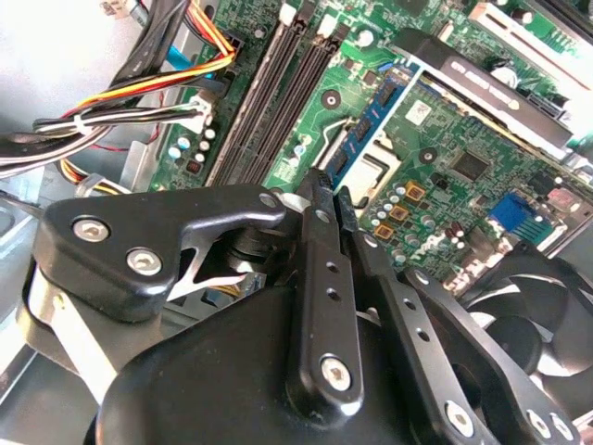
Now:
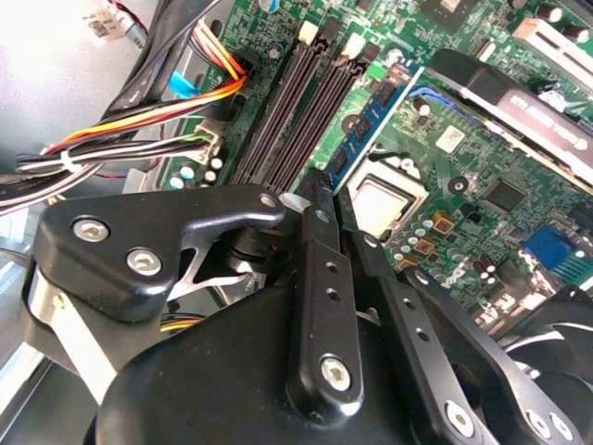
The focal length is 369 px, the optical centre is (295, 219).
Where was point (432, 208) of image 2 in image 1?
[405, 177]
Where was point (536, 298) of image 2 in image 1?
[497, 256]
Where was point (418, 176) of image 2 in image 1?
[390, 147]
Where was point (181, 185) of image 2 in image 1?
[178, 155]
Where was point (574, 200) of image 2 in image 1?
[532, 170]
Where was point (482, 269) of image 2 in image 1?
[452, 234]
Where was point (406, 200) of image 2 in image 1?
[380, 169]
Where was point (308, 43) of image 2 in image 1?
[287, 23]
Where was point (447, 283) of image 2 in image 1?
[423, 249]
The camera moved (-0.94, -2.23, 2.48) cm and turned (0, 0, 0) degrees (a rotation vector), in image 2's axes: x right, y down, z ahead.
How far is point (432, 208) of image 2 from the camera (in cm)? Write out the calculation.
Match in image 1: (405, 177)
Lens distortion: small
Without the rotation = (405, 177) rotated by (0, 0, 0) degrees = (405, 177)
Parallax in y = 177 - 208 = -31 px
Pixels from centre = 177 - 219 = -42 px
Depth = (focal length × move down - pixels from centre × move ahead) / parallax = (369 × (-2.23) - (-42) × 2.48) / (-31) = (-822.87 - (-104.16)) / (-31) = -718.71 / (-31) = 23.2 cm
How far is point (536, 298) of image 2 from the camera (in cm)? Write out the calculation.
Match in image 1: (497, 256)
Lens distortion: small
Without the rotation = (497, 256) rotated by (0, 0, 0) degrees = (497, 256)
Parallax in y = 256 - 298 = -42 px
Pixels from centre = 256 - 219 = 37 px
Depth = (focal length × move down - pixels from centre × move ahead) / parallax = (369 × (-2.23) - 37 × 2.48) / (-42) = (-822.87 - 91.76) / (-42) = -914.63 / (-42) = 21.8 cm
